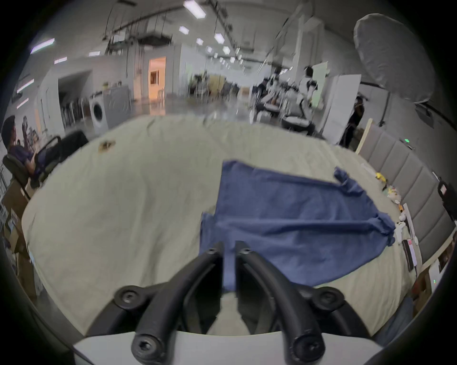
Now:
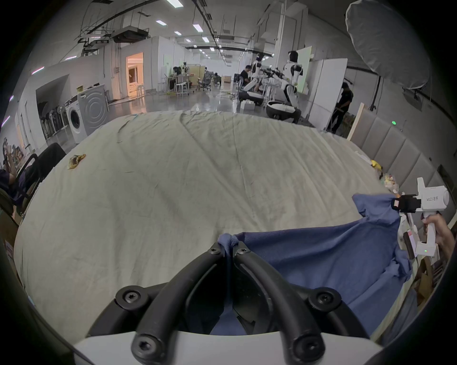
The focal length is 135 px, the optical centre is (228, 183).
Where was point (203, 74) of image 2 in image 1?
[223, 84]
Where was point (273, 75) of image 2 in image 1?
[290, 88]
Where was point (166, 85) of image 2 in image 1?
[186, 91]
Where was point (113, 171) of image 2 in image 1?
[143, 158]
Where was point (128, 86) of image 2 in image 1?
[149, 88]
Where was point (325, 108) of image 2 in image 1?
[338, 123]
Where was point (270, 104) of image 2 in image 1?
[285, 117]
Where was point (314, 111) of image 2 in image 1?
[328, 125]
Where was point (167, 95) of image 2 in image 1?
[186, 100]
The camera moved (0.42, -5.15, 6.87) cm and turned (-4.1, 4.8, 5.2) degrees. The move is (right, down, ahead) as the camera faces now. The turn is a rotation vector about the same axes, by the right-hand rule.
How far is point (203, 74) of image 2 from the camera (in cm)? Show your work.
In image 1: (223, 84)
Lens distortion: too large to triangulate
Estimated depth ≈ 465.3 cm
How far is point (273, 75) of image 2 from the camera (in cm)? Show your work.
In image 1: (290, 88)
Lens distortion: too large to triangulate
Estimated depth ≈ 197.3 cm
